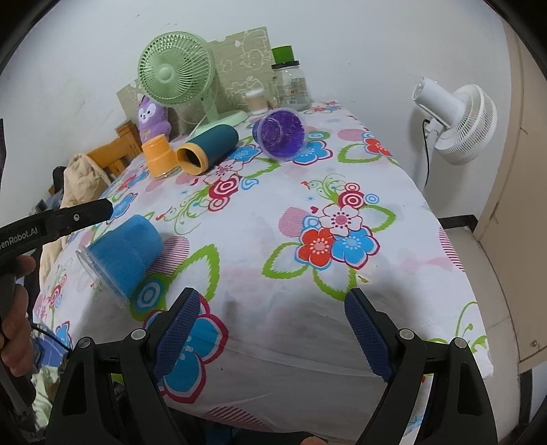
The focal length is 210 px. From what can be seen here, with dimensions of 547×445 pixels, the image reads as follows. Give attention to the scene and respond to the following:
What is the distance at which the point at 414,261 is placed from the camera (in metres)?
0.14

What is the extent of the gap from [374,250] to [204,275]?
0.486ft

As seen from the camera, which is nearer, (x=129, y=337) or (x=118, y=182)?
(x=129, y=337)

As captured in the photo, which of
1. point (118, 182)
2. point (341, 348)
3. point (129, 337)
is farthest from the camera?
point (118, 182)

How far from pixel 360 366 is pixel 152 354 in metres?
0.11

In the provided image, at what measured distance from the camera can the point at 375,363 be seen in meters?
0.07

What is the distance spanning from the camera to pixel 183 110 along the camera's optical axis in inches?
23.90

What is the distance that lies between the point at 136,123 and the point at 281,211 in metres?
0.80

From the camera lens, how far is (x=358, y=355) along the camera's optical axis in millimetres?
107

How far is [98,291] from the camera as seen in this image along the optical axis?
199mm

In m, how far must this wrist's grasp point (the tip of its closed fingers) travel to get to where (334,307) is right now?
0.04

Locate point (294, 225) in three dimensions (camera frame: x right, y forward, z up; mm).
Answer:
(22, 197, 8)

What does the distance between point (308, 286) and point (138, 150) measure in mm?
837

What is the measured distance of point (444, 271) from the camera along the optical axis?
12.3cm

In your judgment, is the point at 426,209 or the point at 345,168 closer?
the point at 426,209

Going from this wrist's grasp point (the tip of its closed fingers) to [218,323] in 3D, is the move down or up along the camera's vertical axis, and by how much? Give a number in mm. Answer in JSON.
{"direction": "down", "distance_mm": 31}

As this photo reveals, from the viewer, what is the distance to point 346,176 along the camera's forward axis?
0.23m

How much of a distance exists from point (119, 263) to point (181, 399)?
12.4 centimetres

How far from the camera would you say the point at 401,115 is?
55.3 centimetres

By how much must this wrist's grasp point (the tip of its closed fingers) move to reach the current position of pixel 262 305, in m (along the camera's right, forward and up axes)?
(-0.008, 0.020, -0.016)

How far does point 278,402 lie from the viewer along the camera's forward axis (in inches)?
3.85

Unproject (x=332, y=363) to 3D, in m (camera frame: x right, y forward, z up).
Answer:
(0.038, 0.108, -0.079)

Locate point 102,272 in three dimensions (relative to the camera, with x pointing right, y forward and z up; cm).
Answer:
(-14.5, 13.5, -3.3)

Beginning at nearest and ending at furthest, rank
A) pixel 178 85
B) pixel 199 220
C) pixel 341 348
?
pixel 341 348, pixel 199 220, pixel 178 85

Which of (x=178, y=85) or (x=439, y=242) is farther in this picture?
(x=178, y=85)

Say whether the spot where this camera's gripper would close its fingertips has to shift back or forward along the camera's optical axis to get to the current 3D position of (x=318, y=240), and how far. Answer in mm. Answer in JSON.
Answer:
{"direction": "forward", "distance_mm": 49}

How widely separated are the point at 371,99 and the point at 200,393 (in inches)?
31.48
